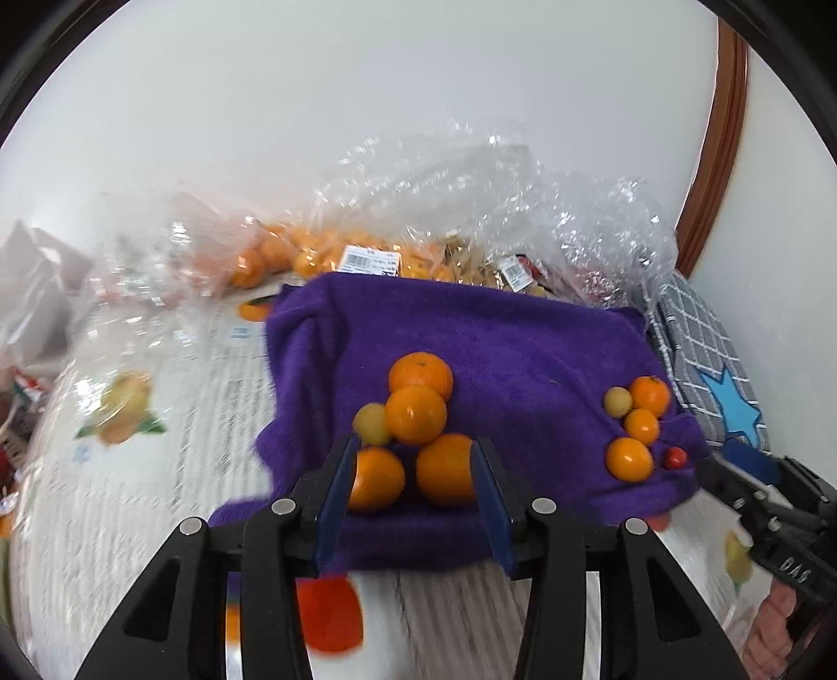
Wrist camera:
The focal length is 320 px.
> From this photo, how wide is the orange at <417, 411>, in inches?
It measures about 1.3 inches.
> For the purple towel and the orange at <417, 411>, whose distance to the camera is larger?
That's the purple towel.
